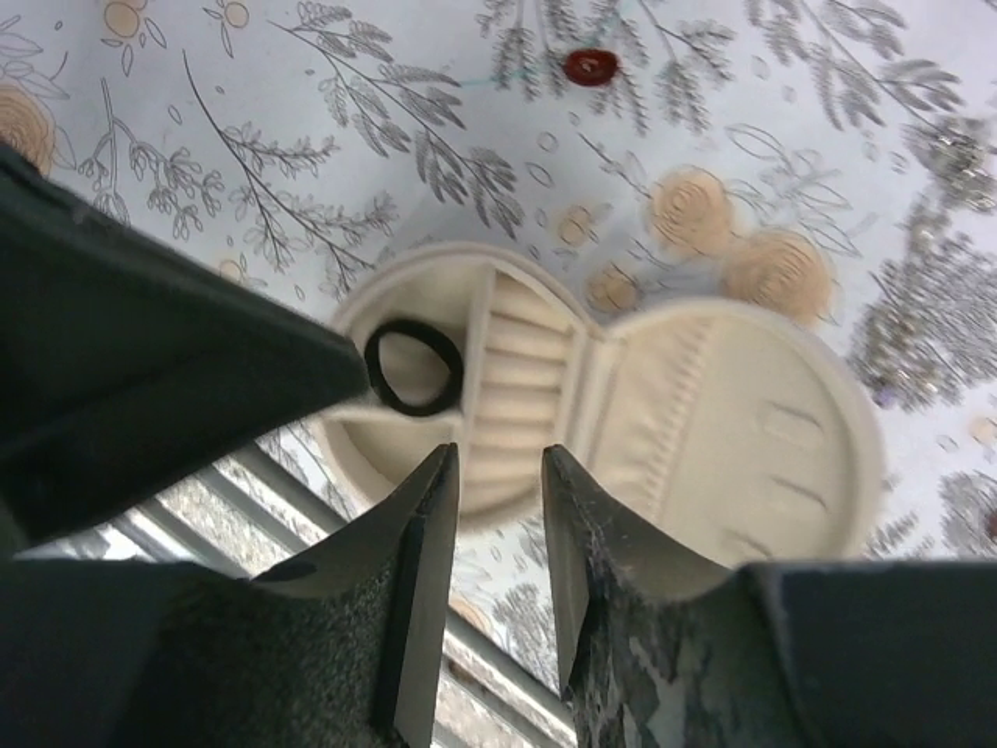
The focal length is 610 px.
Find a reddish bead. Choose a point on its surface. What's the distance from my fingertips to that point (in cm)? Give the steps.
Where the fingertips would meet: pixel (501, 457), depth ~ 14.9 cm
Reddish bead: pixel (591, 66), depth ~ 20.1 cm
Forward = object depth - fingertip depth = 20.1 - 14.9 = 5.2 cm
Right of the fingertips ~ 3.0 cm
Down from the fingertips ~ -12.3 cm
Total distance = sqrt(forward**2 + right**2 + down**2) = sqrt(5.2**2 + 3.0**2 + (-12.3)**2) = 13.7 cm
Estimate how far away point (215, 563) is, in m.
0.262
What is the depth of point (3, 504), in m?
0.114
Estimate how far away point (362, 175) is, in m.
0.221
